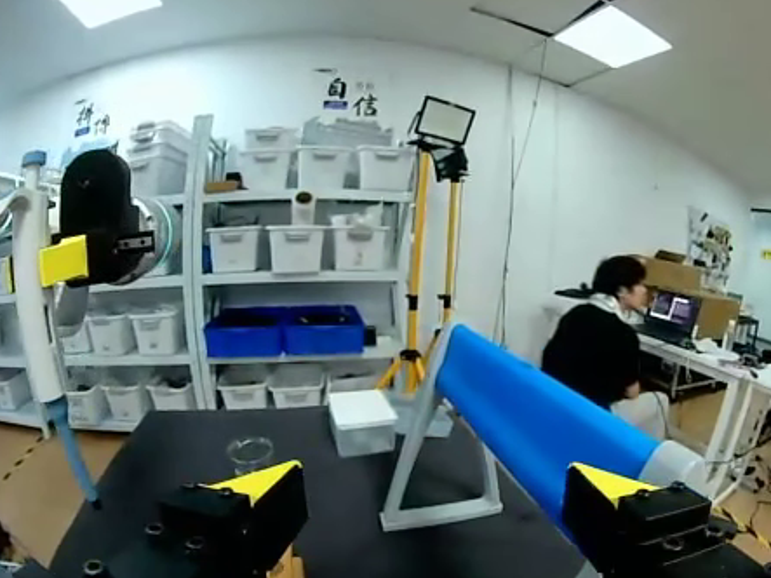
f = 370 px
Planning a pinch grasp on the white box at column 362, row 418: how wide is it? Answer: ~106 mm.
Please tell me the depth of the white box at column 362, row 418 as seen from the camera. Answer: ~590 mm.
